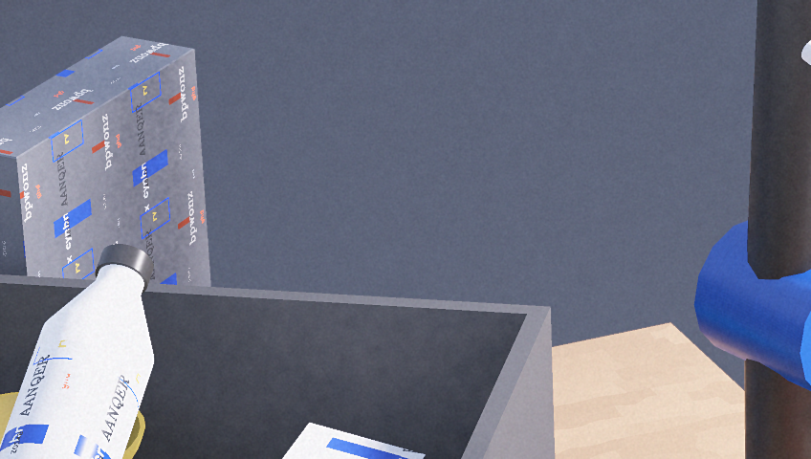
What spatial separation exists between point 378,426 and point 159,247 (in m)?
0.246

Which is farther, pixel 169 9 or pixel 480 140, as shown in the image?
pixel 169 9

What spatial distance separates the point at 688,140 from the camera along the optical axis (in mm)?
4519

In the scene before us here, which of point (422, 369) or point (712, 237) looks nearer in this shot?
point (422, 369)

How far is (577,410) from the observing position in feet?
8.197

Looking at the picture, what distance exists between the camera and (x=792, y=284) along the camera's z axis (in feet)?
7.253

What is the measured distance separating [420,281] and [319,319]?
2030 millimetres

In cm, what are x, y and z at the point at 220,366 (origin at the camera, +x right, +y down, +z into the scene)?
(-10.7, 7.9, 218.2)

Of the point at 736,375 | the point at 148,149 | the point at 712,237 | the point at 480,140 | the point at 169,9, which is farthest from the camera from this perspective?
the point at 169,9

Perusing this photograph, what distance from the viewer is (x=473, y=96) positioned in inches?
184.10

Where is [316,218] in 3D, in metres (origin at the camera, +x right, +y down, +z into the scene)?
(-0.103, -0.013, 4.354)

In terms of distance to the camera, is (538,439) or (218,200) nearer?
(538,439)

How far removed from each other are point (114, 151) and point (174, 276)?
0.390ft

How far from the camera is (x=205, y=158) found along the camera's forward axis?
14.866 feet

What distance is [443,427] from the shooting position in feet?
7.105

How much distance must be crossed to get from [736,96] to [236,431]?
2510 mm

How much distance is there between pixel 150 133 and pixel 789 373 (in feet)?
1.375

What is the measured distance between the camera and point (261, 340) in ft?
7.116

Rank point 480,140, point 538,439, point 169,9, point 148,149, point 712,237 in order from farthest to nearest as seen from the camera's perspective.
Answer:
point 169,9 → point 480,140 → point 712,237 → point 148,149 → point 538,439

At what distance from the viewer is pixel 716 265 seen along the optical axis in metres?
2.254

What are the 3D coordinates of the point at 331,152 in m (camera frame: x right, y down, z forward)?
(-0.089, -0.092, 4.531)

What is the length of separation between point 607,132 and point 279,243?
482 mm

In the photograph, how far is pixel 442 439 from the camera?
216.9 centimetres
